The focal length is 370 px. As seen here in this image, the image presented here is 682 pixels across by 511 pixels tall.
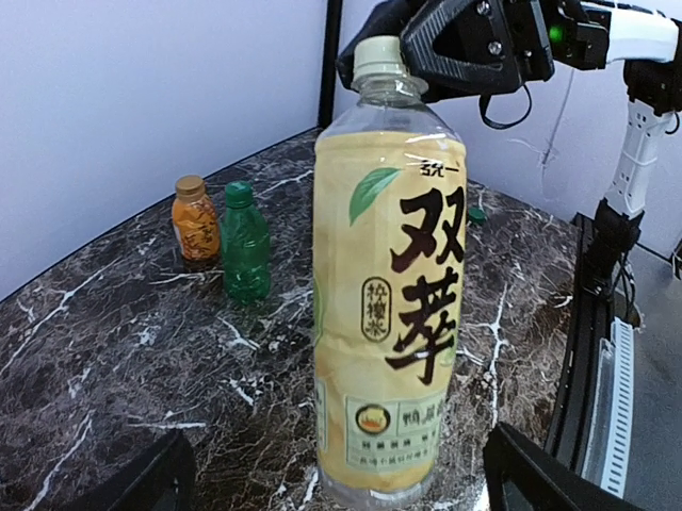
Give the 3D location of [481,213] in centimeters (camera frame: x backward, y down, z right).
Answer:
(-66.2, -8.3, 28.7)

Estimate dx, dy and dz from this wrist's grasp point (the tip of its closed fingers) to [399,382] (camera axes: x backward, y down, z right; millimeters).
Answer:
(-44, -5, 24)

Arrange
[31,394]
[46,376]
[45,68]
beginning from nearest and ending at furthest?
[31,394]
[46,376]
[45,68]

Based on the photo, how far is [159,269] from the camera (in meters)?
0.490

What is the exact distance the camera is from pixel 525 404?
0.364 m

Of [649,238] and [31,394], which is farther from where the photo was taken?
[649,238]

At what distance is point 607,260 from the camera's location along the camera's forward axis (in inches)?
20.37

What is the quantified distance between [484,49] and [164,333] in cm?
42.7

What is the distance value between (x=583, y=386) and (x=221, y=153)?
2.557 ft

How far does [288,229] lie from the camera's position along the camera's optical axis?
0.586 m

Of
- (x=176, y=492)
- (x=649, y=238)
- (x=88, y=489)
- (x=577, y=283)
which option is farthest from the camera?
(x=649, y=238)

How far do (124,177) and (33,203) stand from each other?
6.83 inches

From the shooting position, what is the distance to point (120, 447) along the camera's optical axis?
0.291m

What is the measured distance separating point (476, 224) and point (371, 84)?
1.885ft

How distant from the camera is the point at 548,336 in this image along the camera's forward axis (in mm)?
445

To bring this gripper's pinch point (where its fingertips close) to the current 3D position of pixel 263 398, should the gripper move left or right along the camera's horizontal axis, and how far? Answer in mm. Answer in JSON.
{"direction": "left", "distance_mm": 74}

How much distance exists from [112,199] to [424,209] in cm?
60.8

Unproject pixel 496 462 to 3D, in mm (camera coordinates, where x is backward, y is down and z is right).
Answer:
(-83, 57, 45)

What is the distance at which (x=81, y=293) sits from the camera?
1.435 ft

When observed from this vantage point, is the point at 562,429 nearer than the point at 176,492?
No

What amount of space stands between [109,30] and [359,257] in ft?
1.865

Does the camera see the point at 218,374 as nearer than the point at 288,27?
Yes

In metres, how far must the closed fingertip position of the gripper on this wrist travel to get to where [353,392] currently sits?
0.051

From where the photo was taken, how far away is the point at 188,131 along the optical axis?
0.643 metres

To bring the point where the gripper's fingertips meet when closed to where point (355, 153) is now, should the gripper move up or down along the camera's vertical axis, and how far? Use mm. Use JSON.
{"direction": "up", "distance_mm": 91}

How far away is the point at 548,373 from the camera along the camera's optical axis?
0.398m

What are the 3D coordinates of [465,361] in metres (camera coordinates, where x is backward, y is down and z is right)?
(-0.412, 0.127, 0.161)
